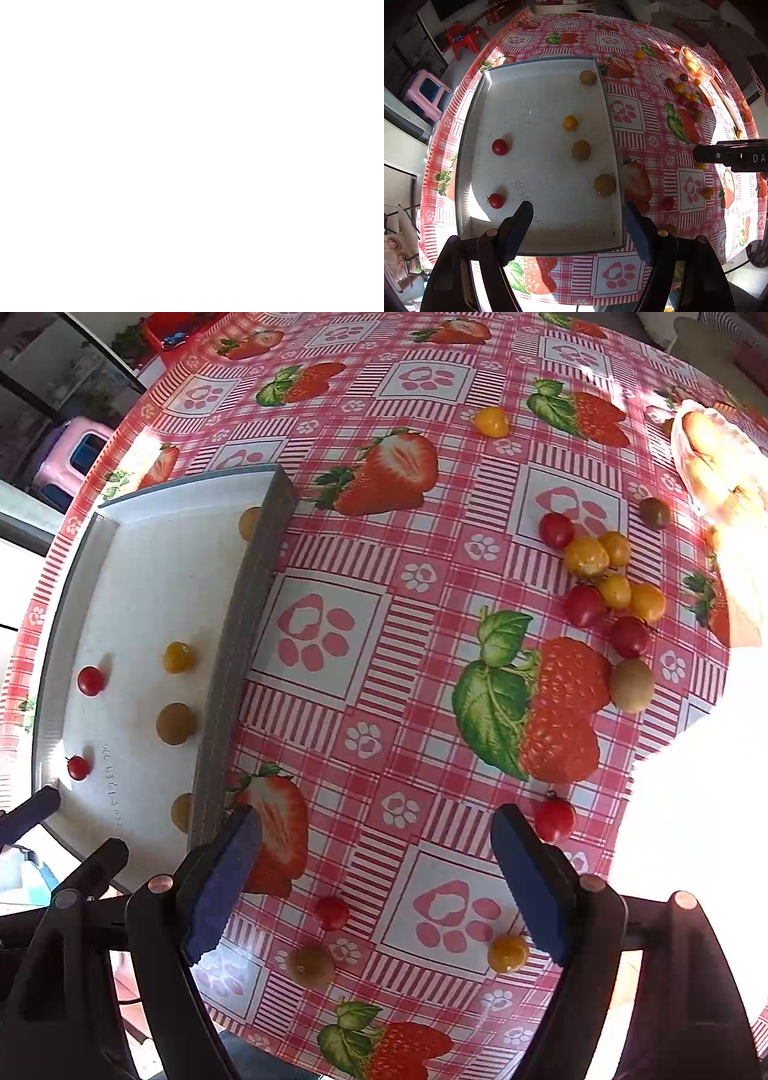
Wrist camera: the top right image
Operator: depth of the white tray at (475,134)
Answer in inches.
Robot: 7.5 in.
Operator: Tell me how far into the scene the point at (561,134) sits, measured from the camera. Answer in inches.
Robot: 7.9 in.
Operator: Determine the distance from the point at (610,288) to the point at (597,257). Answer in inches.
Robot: 2.3 in.
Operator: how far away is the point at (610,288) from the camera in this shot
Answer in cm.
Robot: 14.8 cm.
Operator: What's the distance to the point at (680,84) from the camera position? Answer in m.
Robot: 0.221 m.
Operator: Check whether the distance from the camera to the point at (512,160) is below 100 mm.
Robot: Nope.
